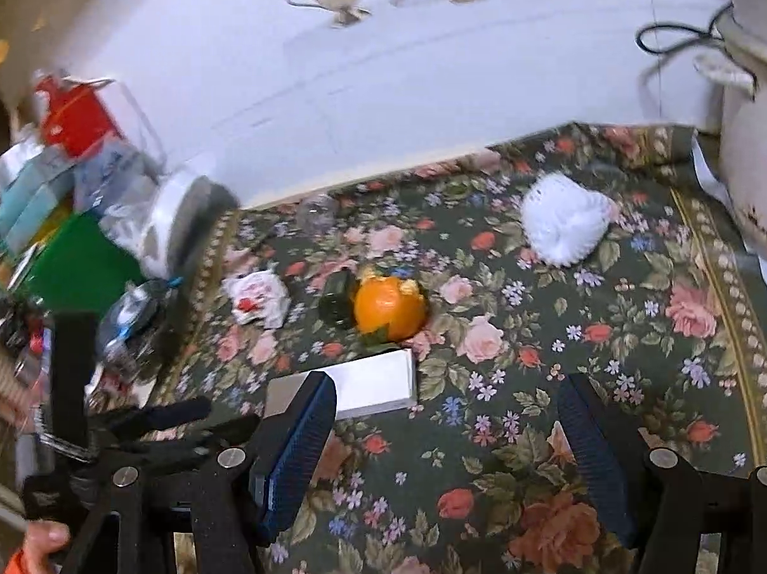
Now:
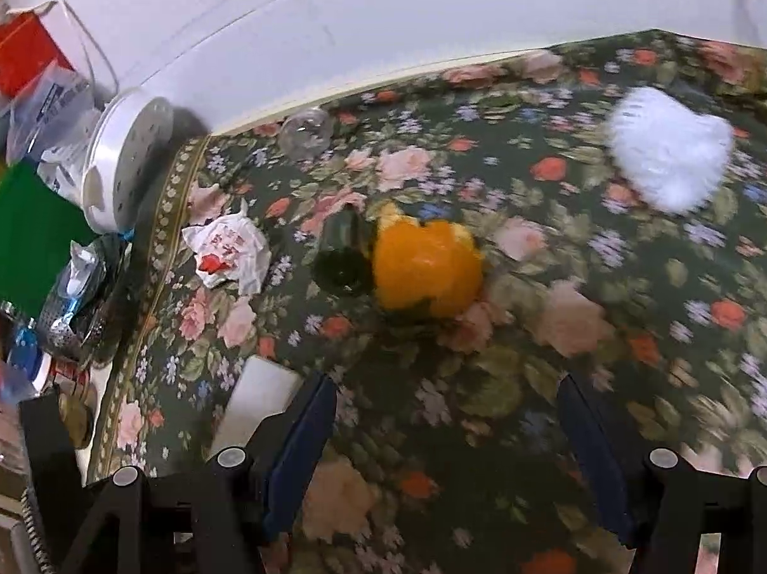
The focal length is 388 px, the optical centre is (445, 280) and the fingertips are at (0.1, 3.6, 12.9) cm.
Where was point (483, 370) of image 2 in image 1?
[423, 373]
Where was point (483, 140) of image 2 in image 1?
[441, 221]
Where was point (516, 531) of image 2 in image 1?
[435, 473]
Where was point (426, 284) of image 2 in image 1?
[386, 317]
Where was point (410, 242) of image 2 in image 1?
[377, 290]
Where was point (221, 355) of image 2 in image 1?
[250, 370]
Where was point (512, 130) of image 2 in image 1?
[462, 212]
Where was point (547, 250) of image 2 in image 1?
[472, 296]
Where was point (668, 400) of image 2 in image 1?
[544, 390]
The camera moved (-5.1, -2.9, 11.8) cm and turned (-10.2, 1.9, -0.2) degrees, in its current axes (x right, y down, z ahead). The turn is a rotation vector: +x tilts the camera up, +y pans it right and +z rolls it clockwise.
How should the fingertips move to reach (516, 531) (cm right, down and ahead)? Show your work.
In image 1: (435, 473)
Lens distortion: too large to triangulate
Depth: about 15.8 cm
Right of the camera: about 3.4 cm
Down from the camera: about 12.3 cm
From the fingertips = (right, down, depth) - fingertips = (3.4, 12.3, 15.8) - (0.1, 3.6, 12.9) = (3.3, 8.7, 2.9) cm
Between the fingers? no
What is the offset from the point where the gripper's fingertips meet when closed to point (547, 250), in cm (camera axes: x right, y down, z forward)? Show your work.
In image 1: (472, 296)
Lens distortion: small
With the camera's turn undone = (472, 296) rotated by (10.2, -1.9, 0.2) degrees = (459, 227)
Shift in x = 459 - 547 = -88 px
Pixels from centre = 459 - 445 = 14 px
Depth = (focal length * move right - pixels from centre * move ahead) / shift = (388 * (-5.1) - 14 * 11.8) / (-88) = (-1978.8 - 165.2) / (-88) = -2144 / (-88) = 24.4 cm
Right of the camera = (x - centre x) * depth / focal length = (547 - 445) * 24.4 / 388 = 6.4 cm
Down from the camera = (y - centre y) * depth / focal length = (250 - 280) * 24.4 / 388 = -1.9 cm
From the fingertips = (right, down, depth) - fingertips = (6.4, -1.9, 24.4) - (0.1, 3.6, 12.9) = (6.3, -5.5, 11.5) cm
Between the fingers? no
